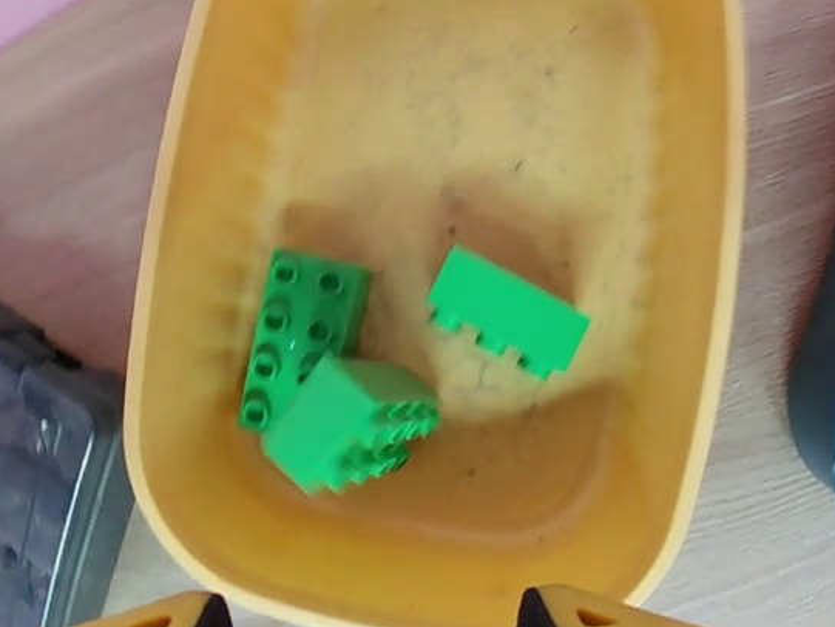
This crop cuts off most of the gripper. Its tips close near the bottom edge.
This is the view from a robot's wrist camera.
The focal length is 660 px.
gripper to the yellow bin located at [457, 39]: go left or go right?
Right

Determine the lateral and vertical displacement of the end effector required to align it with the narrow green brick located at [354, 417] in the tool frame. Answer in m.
Left: 0.005 meters, then down: 0.029 meters

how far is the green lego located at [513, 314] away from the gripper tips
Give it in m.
Roughly 0.120 meters

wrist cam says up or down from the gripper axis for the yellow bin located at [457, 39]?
Up

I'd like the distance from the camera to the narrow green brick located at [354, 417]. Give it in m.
Roughly 0.183 meters

